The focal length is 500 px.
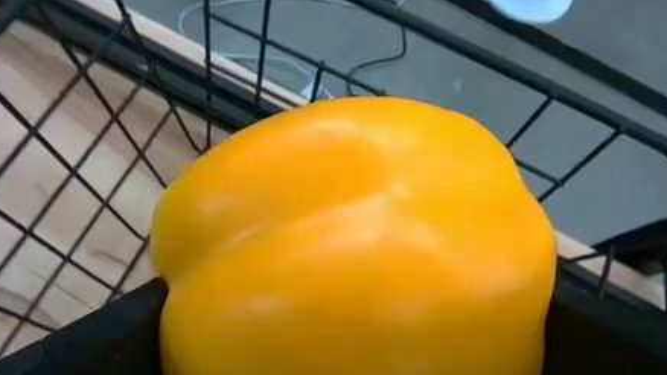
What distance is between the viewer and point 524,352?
9.0 cm

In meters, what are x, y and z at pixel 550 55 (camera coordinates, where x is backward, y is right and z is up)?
(-1.514, 0.641, 0.388)

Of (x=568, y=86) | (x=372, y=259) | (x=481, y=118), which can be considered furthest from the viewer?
(x=568, y=86)

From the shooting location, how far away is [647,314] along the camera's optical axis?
0.256 m

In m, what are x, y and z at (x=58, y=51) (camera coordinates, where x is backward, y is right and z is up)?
(-0.286, -0.159, 0.079)

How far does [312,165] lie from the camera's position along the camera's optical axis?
92 millimetres

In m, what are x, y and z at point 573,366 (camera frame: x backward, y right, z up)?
(-0.089, 0.043, -0.032)

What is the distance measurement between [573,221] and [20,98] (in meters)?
1.266

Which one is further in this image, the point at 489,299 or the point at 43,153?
the point at 43,153

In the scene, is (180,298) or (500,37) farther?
(500,37)

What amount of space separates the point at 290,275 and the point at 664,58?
1917mm

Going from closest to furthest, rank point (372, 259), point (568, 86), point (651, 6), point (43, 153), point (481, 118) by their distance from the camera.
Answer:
point (372, 259), point (43, 153), point (481, 118), point (568, 86), point (651, 6)

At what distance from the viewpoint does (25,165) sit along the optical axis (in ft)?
0.845

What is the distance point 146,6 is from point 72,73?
114.7 cm

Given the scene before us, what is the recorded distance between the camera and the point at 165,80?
0.893ft

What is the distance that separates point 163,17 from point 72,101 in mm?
1131

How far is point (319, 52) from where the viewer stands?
4.350 feet

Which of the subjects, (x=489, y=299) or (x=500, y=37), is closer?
(x=489, y=299)

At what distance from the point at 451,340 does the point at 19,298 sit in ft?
0.750

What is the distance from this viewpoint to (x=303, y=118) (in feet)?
0.321

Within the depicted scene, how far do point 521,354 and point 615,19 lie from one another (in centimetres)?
189.0

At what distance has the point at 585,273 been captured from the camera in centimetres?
26.4

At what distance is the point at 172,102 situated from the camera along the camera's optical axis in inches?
11.15
